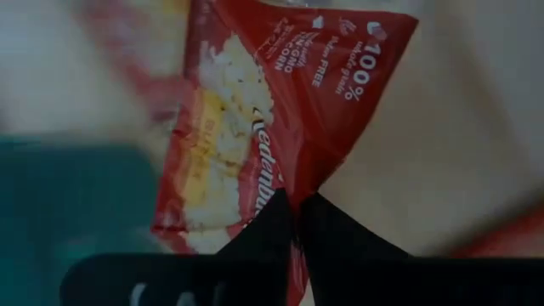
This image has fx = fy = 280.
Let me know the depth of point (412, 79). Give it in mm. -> 152 mm
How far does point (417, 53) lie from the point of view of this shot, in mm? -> 149 mm
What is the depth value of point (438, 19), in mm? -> 143 mm
